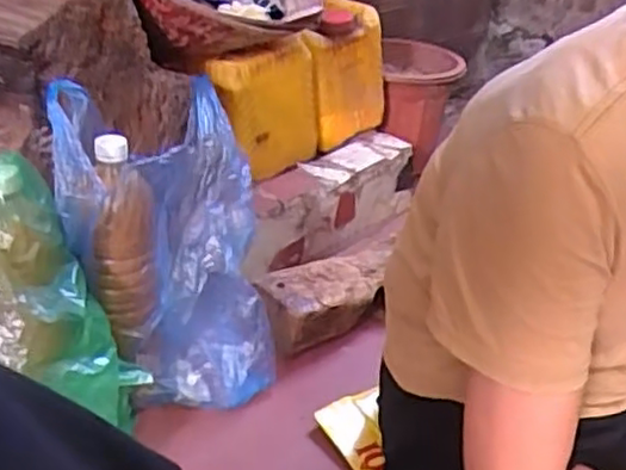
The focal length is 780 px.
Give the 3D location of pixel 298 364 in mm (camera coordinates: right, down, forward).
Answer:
(-19, 169, 1023)

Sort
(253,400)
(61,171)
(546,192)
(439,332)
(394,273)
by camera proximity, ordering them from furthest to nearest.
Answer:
(253,400) → (394,273) → (61,171) → (439,332) → (546,192)

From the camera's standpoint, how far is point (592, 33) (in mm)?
591

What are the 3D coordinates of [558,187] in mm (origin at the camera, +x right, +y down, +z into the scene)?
(172, -33, 540)

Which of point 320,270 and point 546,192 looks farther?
point 320,270

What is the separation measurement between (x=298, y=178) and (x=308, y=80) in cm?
15.0

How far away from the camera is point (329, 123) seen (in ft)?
4.220

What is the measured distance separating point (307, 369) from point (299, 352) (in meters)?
0.025

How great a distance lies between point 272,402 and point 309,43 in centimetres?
54.0

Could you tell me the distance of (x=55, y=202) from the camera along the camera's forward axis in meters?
0.730

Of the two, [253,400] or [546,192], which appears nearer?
[546,192]

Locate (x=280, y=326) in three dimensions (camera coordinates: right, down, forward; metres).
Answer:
(-0.041, 0.116, 1.000)

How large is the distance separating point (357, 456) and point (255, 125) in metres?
0.497

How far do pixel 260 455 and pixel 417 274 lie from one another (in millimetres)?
286

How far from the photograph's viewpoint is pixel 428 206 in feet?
2.374

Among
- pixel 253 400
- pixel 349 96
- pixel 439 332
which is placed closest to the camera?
pixel 439 332

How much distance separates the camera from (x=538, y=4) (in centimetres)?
191.3

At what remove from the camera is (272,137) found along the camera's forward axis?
117.8 cm

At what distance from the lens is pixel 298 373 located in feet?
3.217

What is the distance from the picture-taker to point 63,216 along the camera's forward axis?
2.433ft

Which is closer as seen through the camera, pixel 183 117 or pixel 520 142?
pixel 520 142

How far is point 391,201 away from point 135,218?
2.042ft

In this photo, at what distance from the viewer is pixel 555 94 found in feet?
1.832
